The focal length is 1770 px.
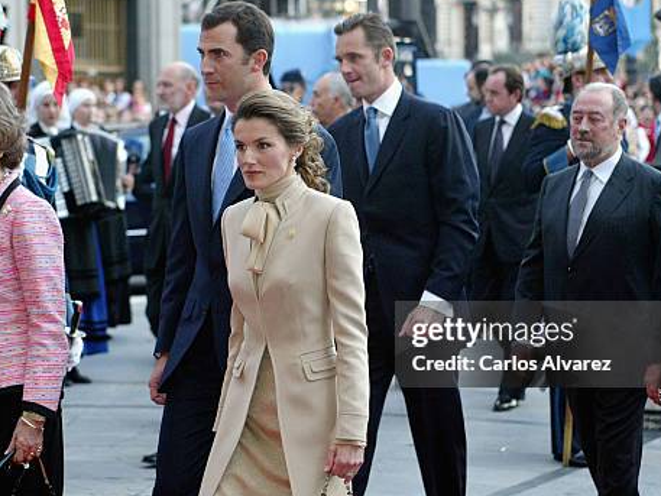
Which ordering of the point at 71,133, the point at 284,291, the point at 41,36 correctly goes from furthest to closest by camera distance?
the point at 71,133 > the point at 41,36 > the point at 284,291

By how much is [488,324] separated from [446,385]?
4.85 meters

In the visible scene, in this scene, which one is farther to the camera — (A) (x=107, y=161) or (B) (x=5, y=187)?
(A) (x=107, y=161)

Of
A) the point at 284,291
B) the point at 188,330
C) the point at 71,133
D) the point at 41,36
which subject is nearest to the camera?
the point at 284,291

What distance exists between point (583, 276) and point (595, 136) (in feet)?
1.85

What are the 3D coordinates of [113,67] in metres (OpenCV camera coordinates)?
(-3.07, -2.55, 24.99)

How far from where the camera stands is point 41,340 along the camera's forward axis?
540 centimetres

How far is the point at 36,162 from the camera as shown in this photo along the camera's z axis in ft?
22.3

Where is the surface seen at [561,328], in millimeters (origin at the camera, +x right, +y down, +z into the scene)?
(920, 322, 7048)

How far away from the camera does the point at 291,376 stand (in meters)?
5.06

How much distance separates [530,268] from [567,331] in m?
0.32

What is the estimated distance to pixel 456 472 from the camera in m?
6.80

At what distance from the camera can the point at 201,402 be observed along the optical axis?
597 centimetres

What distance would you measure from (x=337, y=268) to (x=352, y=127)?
2144 mm

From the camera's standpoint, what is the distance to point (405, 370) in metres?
6.86

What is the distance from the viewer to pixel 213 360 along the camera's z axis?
598cm

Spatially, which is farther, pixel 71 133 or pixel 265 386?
pixel 71 133

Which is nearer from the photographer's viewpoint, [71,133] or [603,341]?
[603,341]

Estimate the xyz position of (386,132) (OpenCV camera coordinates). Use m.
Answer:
(0.22, -0.45, 6.93)

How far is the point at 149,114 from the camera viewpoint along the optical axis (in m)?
23.4

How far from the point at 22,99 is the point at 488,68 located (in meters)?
8.29

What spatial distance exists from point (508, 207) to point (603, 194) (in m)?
4.31

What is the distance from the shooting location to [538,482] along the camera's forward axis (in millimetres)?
8597
